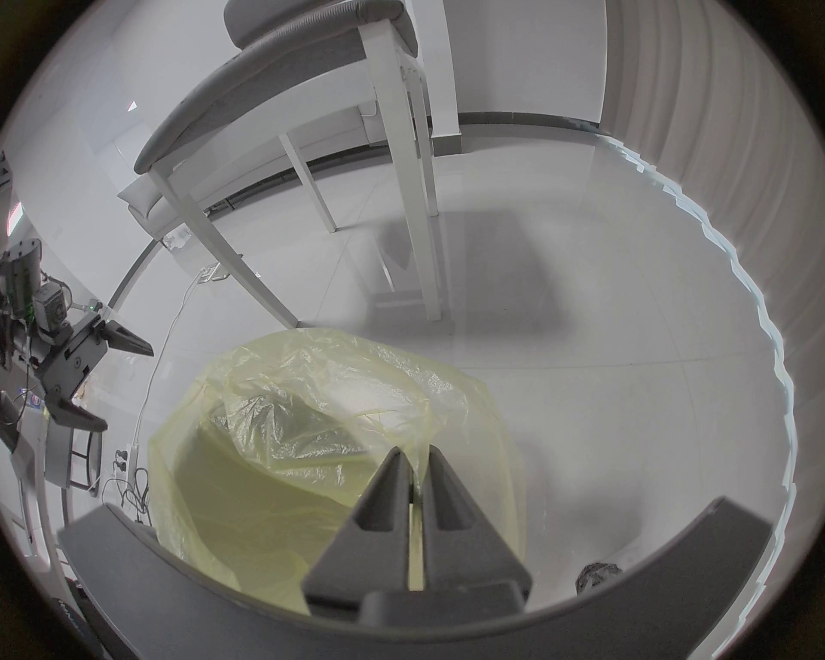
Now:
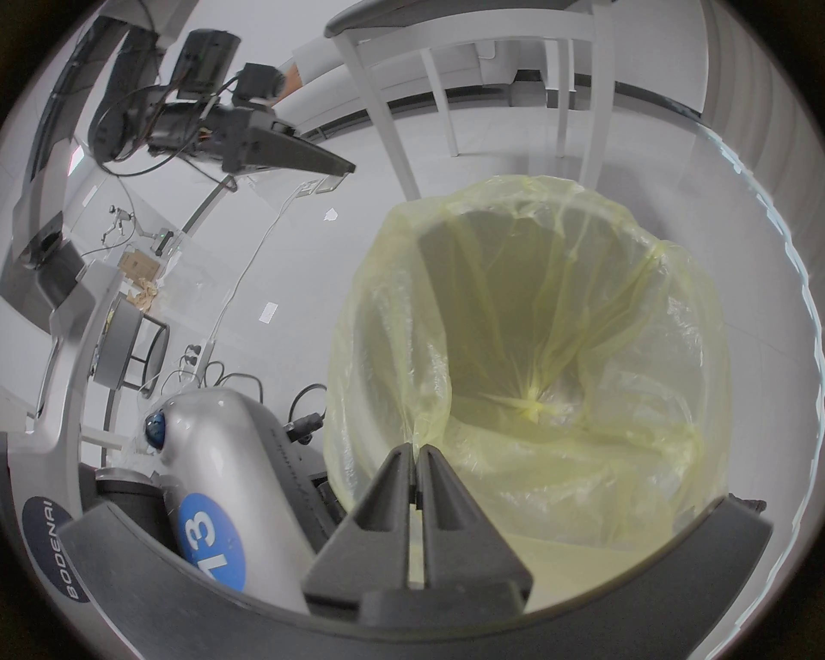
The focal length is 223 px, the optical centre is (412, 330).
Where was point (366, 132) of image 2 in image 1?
[269, 201]
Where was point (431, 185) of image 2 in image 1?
[306, 271]
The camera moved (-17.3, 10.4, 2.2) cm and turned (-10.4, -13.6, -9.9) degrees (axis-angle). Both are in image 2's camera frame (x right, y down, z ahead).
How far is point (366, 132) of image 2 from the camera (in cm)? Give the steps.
Match in image 1: (269, 201)
Lens distortion: too large to triangulate
Depth by eye ≈ 101.6 cm
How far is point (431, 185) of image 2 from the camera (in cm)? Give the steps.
Match in image 1: (306, 271)
Lens distortion: too large to triangulate
Depth by eye ≈ 57.2 cm
